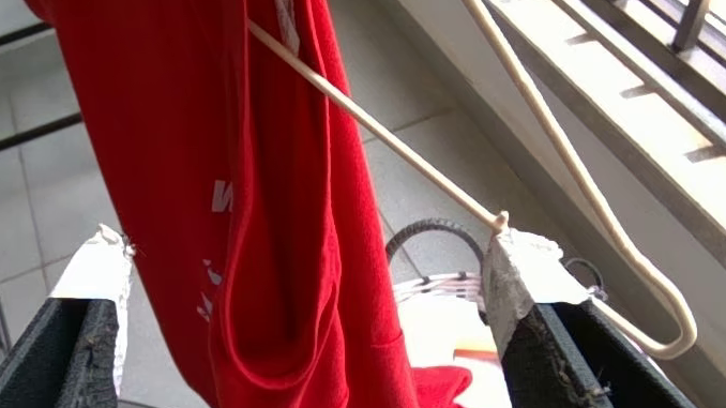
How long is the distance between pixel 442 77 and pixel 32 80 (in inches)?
37.95

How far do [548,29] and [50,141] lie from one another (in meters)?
1.035

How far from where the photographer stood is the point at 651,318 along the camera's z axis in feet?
3.504

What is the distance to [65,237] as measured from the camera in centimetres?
129.5

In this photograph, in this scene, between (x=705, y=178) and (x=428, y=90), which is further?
(x=428, y=90)

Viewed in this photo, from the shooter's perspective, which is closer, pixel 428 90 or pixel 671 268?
pixel 671 268

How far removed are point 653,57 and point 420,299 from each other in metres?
0.495

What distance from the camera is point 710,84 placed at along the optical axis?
940 mm

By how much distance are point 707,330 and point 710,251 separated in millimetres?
126

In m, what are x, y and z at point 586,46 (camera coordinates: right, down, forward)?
(0.316, -0.223, 1.092)

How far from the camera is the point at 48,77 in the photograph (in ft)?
5.312

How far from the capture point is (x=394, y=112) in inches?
56.83

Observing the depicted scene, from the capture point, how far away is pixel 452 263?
1.192 metres

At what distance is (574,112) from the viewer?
1064mm

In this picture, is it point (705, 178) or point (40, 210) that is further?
point (40, 210)

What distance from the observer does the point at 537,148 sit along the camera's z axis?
47.92 inches

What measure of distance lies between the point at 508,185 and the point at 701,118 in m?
0.382

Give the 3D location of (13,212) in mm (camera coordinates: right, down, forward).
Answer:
(-720, 14, 1348)

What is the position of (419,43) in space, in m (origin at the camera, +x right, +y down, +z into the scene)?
(0.110, -0.330, 1.521)

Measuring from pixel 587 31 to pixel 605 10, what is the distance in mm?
45

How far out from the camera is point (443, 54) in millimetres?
1420
